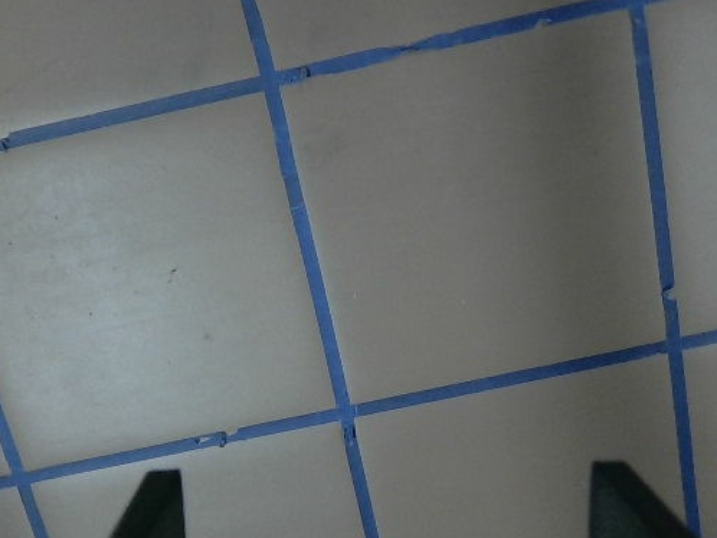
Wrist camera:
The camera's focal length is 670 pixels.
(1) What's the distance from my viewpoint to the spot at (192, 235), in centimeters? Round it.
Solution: That's 45 cm.
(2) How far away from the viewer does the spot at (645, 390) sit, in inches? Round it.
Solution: Somewhere near 20 in.
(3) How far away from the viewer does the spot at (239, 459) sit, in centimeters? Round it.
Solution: Close to 50 cm.
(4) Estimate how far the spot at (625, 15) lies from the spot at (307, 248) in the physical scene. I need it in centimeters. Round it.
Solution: Approximately 25 cm.
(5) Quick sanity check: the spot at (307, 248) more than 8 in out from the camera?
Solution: Yes.
